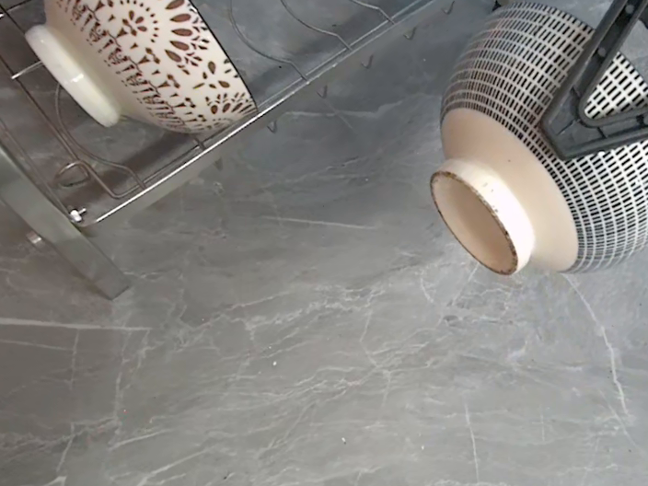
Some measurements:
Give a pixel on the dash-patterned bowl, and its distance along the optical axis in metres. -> (609, 219), 0.20 metres
